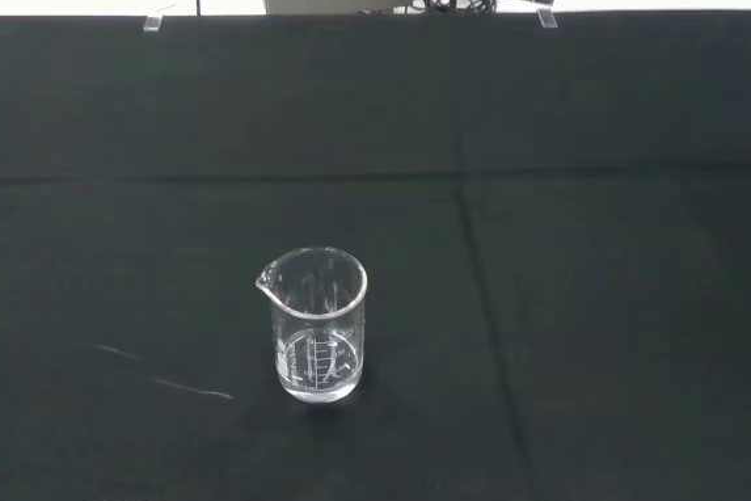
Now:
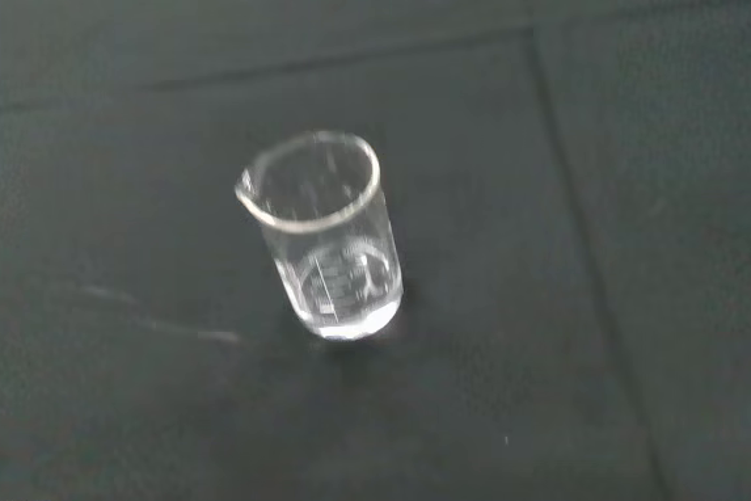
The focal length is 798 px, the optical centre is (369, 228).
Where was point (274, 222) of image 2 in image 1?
[285, 309]
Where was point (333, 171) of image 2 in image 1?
[330, 274]
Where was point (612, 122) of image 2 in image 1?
[517, 258]
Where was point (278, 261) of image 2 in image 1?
[278, 338]
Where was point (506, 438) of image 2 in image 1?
[439, 485]
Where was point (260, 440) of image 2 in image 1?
[255, 477]
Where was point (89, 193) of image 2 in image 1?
[100, 268]
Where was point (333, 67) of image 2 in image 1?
[304, 186]
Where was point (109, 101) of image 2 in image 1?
[113, 191]
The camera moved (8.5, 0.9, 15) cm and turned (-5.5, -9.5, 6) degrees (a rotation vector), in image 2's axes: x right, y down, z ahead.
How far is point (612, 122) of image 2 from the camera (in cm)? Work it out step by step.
Same point in image 1: (517, 258)
Lens distortion: small
With the camera's turn undone = (517, 258) rotated by (5.5, 9.5, -6) degrees = (658, 157)
Disparity in x = 658 - 612 = 46 px
Pixels from centre = 658 - 369 = 289 px
Depth = (focal length * move right - pixels from centre * move ahead) / disparity = (798 * 8.5 - 289 * 15) / 46 = (6783 - 4335) / 46 = 2448 / 46 = 53.2 cm
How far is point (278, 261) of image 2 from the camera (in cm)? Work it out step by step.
Same point in image 1: (278, 338)
Lens distortion: small
With the camera's turn undone = (278, 338) rotated by (5.5, 9.5, -6) degrees = (419, 262)
Disparity in x = 419 - 278 = 141 px
Pixels from centre = 419 - 369 = 50 px
Depth = (focal length * move right - pixels from centre * move ahead) / disparity = (798 * 8.5 - 50 * 15) / 141 = (6783 - 750) / 141 = 6033 / 141 = 42.8 cm
